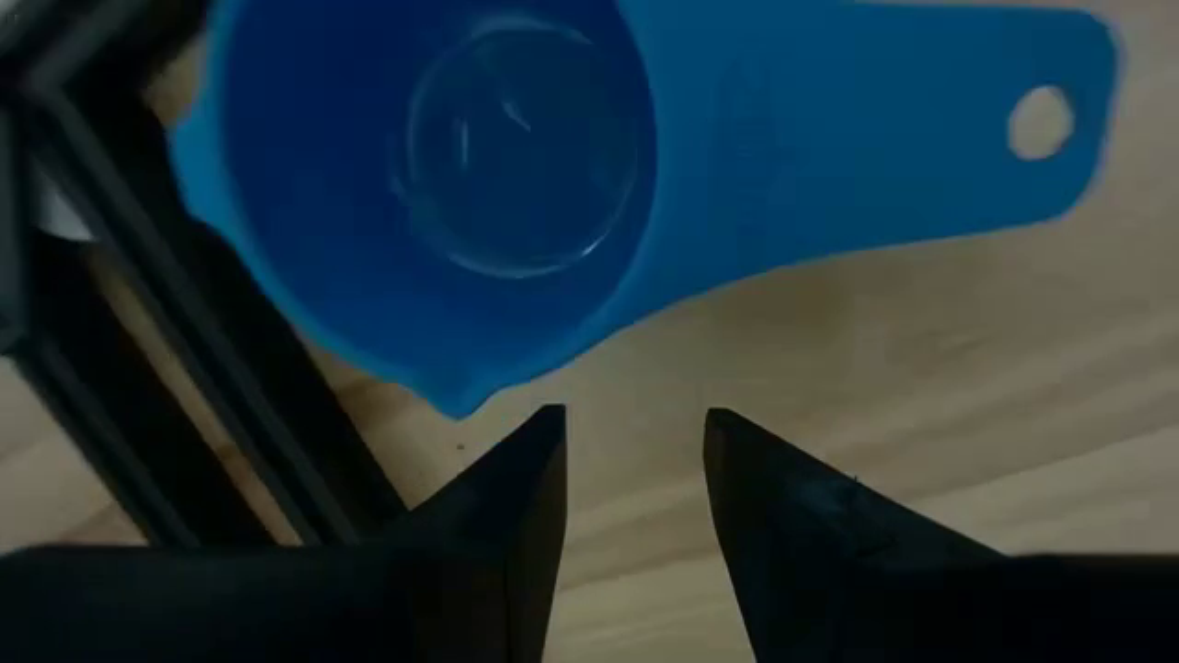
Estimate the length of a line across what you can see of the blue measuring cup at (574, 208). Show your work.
Physical span ≈ 14.0 cm
Opposite edges: (190, 208), (1067, 208)
Span in pixels = 1067 − 190 = 877 px
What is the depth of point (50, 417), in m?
0.186
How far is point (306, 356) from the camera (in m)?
0.165
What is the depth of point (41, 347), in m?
0.164
